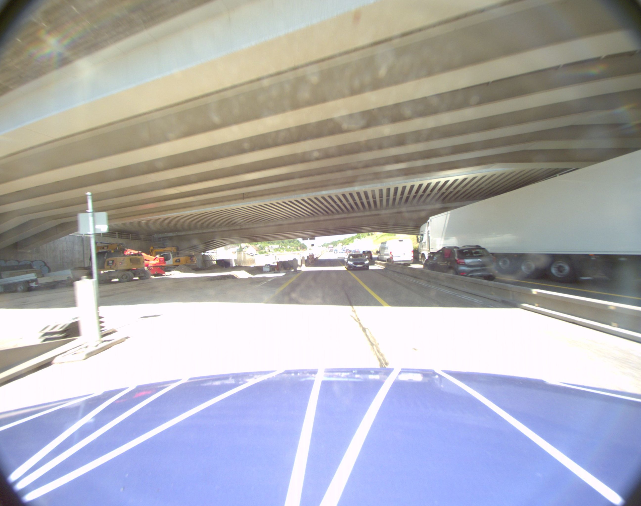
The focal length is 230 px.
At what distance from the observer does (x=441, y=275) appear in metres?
9.31

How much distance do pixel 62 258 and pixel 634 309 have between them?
4202cm

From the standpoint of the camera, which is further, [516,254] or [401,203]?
[401,203]

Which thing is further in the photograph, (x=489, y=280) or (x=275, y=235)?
(x=275, y=235)

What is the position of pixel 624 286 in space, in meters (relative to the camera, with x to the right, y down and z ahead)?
(10.51, 1.09, 7.82)

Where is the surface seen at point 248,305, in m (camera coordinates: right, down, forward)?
(-2.43, 1.67, 7.50)

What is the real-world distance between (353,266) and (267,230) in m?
23.7

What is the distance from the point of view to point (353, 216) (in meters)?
33.3

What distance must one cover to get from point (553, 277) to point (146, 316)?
1444 centimetres

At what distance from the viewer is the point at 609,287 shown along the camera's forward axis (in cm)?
773

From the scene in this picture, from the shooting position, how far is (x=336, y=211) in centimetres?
2932

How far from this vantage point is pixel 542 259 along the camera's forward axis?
351 inches

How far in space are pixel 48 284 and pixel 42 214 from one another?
230 inches

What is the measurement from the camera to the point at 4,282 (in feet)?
55.2

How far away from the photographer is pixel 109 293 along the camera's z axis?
14.8 meters

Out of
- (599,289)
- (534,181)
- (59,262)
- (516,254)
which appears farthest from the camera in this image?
(59,262)

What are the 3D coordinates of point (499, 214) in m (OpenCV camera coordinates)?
(8.76, -2.01, 11.08)

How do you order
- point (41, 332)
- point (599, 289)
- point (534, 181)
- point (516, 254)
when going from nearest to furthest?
point (41, 332) → point (599, 289) → point (516, 254) → point (534, 181)

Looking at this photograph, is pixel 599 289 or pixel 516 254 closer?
pixel 599 289

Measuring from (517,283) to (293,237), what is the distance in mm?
40321

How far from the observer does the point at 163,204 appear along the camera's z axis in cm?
1484

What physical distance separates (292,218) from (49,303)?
23.6m

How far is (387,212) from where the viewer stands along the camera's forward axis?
3201cm
